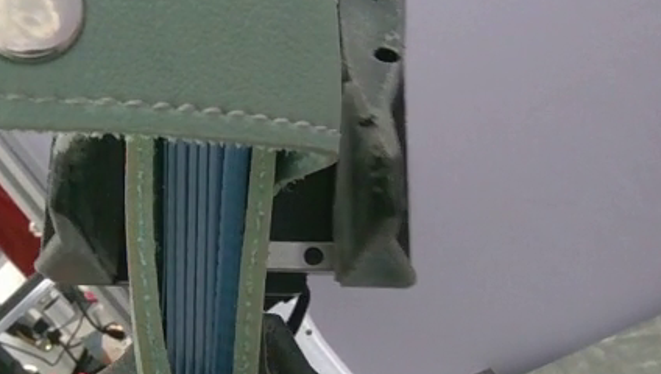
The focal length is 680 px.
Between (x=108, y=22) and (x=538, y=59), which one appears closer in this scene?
(x=108, y=22)

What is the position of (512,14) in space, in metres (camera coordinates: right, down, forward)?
(0.164, -0.157, 0.662)

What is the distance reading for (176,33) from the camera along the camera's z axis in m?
0.076

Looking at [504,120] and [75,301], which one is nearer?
[504,120]

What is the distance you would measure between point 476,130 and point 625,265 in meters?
0.222

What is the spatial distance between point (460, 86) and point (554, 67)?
87 millimetres

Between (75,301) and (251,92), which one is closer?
(251,92)

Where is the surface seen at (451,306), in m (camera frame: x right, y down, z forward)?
(0.132, 0.134, 0.765)

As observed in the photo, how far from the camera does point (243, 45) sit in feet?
0.262

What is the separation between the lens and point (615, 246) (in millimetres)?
739

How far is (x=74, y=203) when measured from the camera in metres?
0.121

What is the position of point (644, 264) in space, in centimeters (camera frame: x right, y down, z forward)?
(32.6, 8.3, 74.4)

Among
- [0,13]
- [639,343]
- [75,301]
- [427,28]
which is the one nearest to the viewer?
[0,13]

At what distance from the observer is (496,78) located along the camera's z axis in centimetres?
68.1

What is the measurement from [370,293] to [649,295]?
0.968ft

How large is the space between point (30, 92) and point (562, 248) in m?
0.727

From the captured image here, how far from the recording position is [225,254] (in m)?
0.096

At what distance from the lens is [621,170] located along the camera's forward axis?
0.712m

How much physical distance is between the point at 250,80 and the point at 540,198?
0.679 metres

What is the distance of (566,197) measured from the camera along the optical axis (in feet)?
2.365

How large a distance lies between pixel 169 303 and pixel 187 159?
0.021 metres

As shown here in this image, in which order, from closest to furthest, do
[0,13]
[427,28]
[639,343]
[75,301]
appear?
[0,13] < [427,28] < [639,343] < [75,301]

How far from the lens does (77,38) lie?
0.071 meters
